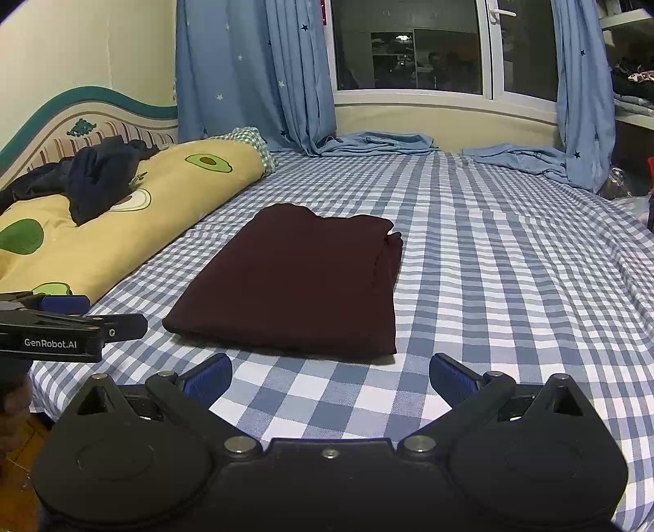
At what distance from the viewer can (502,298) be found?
0.370 meters

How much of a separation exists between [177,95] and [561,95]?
1.963m

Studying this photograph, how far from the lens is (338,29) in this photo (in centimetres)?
120.1

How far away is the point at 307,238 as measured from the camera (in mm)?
476

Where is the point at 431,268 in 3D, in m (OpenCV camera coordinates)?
(0.153, -0.022, 0.446)

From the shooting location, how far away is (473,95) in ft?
3.772

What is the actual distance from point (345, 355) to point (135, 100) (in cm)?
162.2

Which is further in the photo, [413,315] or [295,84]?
[295,84]

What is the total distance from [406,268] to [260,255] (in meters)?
0.216

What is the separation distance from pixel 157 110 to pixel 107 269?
133.3 centimetres

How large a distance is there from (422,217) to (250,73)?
1247 mm

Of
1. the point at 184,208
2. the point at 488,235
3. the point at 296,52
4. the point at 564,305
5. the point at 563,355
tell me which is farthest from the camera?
the point at 296,52

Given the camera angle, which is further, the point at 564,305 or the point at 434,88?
the point at 434,88

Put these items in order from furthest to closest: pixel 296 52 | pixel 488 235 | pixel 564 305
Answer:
pixel 296 52
pixel 488 235
pixel 564 305

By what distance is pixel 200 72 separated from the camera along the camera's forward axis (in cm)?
127.8

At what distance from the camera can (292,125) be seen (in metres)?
1.290

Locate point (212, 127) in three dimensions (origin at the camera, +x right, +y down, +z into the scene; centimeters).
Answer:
(-66.3, -87.3, 146.9)

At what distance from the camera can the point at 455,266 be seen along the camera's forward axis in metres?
0.448

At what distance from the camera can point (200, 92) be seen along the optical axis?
135.1cm

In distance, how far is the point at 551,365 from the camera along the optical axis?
0.260 meters

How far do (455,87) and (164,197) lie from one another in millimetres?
1421

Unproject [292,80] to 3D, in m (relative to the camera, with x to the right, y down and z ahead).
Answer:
(-0.172, -0.897, 1.141)
